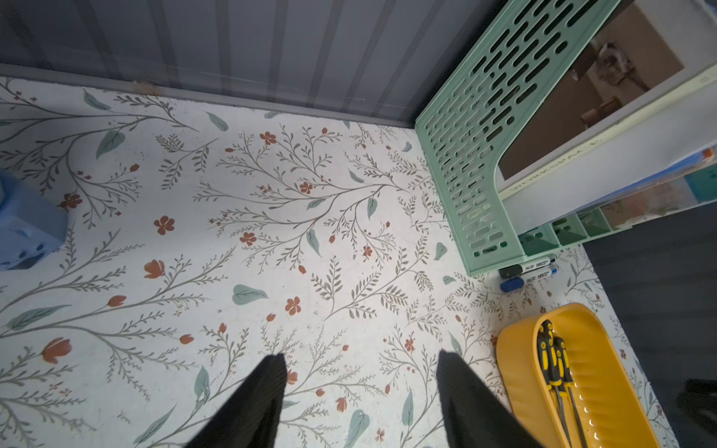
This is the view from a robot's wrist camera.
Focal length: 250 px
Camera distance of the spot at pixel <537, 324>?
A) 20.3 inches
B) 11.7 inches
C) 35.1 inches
B
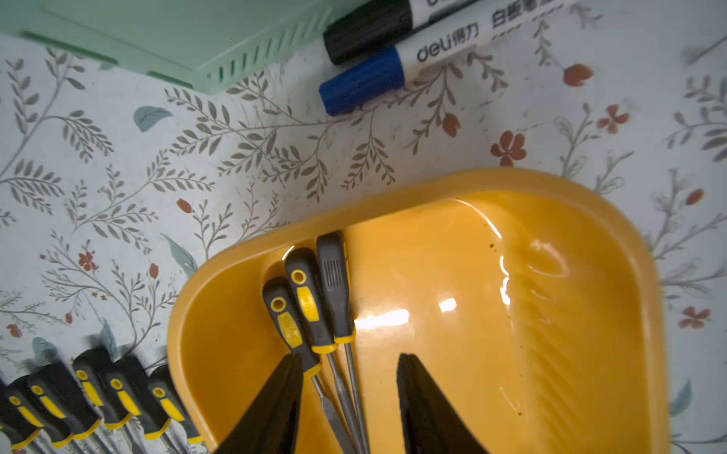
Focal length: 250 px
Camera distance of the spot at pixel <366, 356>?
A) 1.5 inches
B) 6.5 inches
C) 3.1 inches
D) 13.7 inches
B
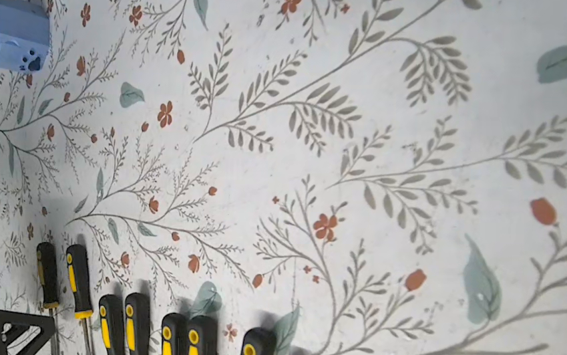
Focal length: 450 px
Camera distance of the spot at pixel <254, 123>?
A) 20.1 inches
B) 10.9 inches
B
